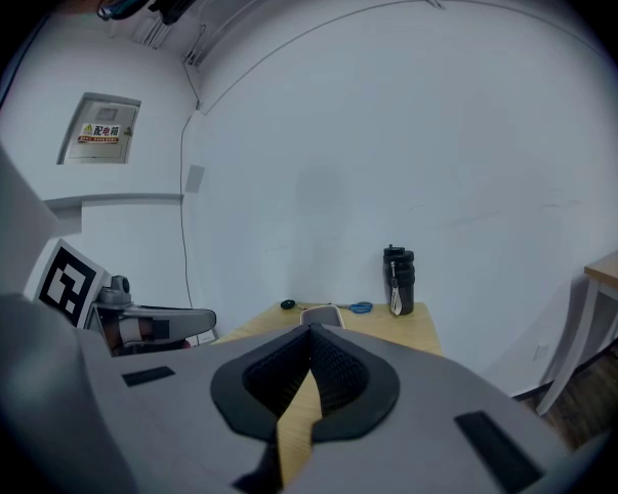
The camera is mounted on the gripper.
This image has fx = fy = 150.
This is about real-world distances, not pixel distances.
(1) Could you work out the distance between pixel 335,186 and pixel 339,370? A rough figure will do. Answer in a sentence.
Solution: The distance of pixel 335,186 from pixel 339,370 is about 51 cm.
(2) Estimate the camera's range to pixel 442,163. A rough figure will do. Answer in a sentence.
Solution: Relative to the camera, pixel 442,163 sits at a depth of 33 cm.
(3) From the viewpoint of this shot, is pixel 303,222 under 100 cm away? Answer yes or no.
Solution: Yes
